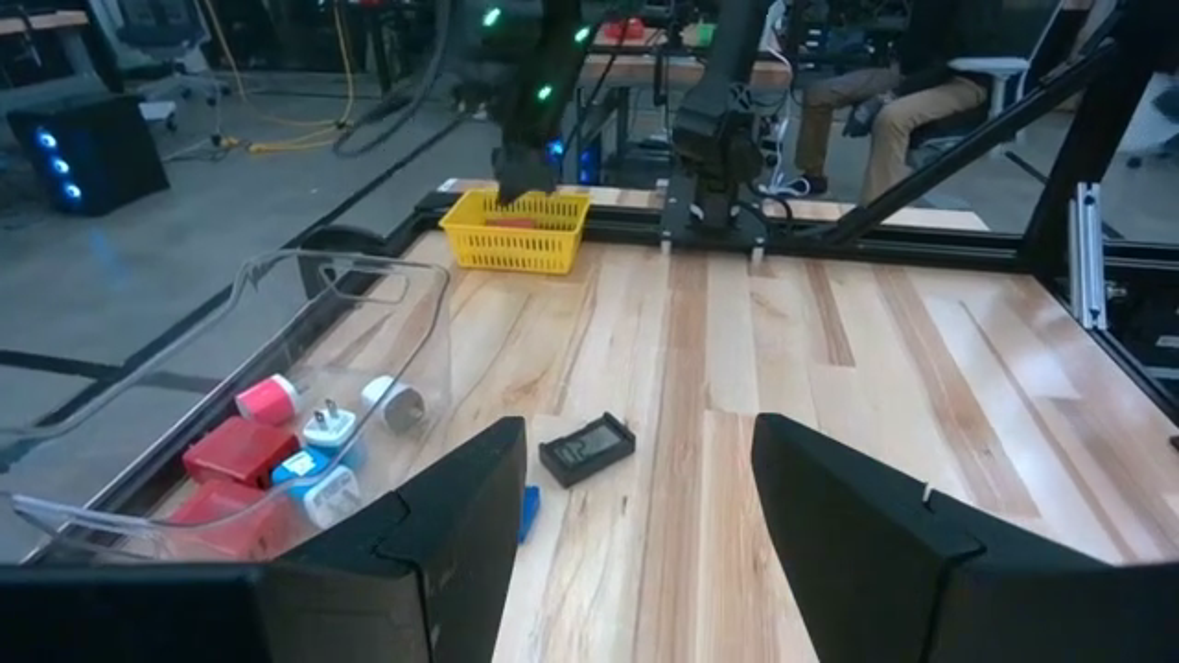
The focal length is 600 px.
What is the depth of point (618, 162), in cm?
299.1
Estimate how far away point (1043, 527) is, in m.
0.381
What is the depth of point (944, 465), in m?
0.428
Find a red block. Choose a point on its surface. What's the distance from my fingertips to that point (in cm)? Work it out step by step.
Where the fingertips would meet: at (648, 442), depth ≈ 11.0 cm
Red block: at (244, 450), depth ≈ 39.4 cm
Ahead = object depth - fingertip depth = 39.4 - 11.0 = 28.4 cm
Right of the fingertips ≈ -24.2 cm
Down from the fingertips ≈ 5.6 cm
Straight-line distance = sqrt(ahead^2 + right^2 + down^2) = sqrt(28.4^2 + (-24.2)^2 + 5.6^2) = 37.7 cm
